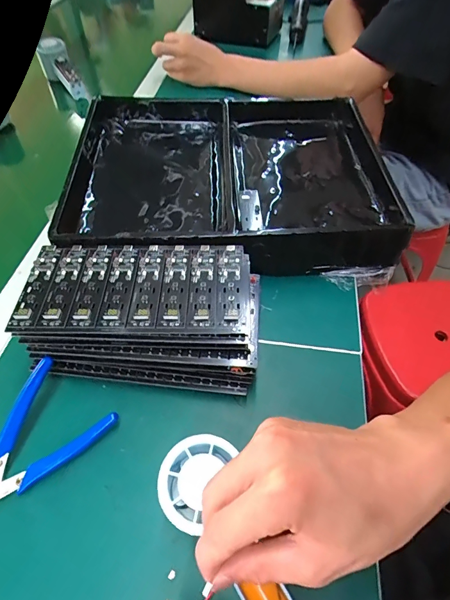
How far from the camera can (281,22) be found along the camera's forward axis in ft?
3.091

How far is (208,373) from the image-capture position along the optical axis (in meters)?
0.319

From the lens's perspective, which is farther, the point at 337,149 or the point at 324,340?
the point at 337,149

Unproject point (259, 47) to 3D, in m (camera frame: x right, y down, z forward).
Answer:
(0.079, -0.580, 0.827)

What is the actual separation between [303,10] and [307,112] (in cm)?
64.5

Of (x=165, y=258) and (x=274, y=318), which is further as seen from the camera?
(x=274, y=318)

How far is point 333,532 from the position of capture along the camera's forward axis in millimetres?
166

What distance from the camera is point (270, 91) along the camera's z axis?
2.467ft

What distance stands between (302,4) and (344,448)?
1.172m

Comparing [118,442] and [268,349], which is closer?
[118,442]

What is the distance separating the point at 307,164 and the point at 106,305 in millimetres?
329

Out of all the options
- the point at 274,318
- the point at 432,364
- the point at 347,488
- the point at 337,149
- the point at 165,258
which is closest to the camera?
the point at 347,488

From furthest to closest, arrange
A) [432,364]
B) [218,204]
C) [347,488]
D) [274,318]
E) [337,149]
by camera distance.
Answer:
[432,364] → [337,149] → [218,204] → [274,318] → [347,488]

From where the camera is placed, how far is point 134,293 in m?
0.321

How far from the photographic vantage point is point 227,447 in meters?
0.245

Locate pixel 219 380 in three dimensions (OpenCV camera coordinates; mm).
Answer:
(-5, 71, 319)

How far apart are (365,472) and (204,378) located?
166 mm

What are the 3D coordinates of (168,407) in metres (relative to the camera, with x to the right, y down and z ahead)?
(-0.050, 0.096, 0.321)

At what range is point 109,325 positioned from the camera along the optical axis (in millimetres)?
299

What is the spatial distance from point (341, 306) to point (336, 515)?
0.828ft

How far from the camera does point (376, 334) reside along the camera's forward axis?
69.6 centimetres

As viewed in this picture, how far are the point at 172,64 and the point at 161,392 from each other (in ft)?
2.186

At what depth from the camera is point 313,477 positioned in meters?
0.169
